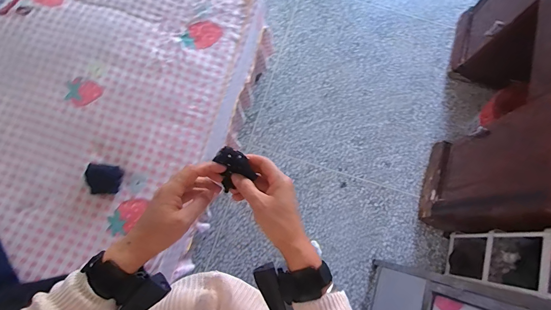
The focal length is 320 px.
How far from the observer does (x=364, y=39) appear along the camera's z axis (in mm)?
1650

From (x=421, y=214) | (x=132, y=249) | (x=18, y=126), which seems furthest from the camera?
(x=421, y=214)

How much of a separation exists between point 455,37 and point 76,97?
1730mm

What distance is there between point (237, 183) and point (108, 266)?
181 millimetres

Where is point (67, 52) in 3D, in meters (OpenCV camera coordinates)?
(-0.687, -0.338, 1.063)

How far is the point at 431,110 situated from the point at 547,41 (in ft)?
1.961

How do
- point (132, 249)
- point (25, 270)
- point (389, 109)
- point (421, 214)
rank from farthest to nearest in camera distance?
point (389, 109), point (421, 214), point (25, 270), point (132, 249)

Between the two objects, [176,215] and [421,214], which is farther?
[421,214]

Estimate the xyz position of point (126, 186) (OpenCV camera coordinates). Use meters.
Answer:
(-0.445, 0.094, 0.960)

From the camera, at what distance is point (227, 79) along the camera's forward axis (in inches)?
41.65

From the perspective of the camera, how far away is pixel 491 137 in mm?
1162

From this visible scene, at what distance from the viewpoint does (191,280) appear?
498 millimetres

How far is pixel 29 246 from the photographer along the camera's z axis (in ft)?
3.032

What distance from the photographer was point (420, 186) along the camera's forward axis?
1464mm

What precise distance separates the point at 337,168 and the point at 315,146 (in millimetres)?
145

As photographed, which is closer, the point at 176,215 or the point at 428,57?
the point at 176,215

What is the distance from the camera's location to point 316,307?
37.4 centimetres

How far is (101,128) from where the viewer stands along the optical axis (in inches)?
39.74

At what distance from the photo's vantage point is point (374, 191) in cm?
146.2

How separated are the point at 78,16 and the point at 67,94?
298mm

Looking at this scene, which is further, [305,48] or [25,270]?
[305,48]

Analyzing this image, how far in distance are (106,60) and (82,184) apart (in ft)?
1.346

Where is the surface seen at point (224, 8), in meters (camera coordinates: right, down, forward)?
(-0.178, -0.512, 1.126)
